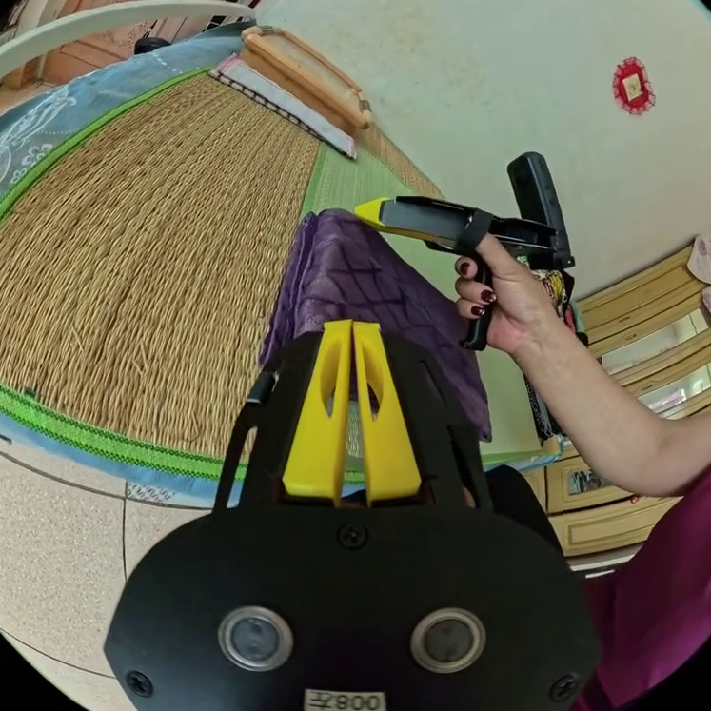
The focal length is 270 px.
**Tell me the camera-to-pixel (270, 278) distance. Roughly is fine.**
333 mm

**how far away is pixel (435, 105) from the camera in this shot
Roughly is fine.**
782 mm

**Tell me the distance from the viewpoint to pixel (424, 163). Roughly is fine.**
1080 mm

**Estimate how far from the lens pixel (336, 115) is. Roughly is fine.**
575 mm

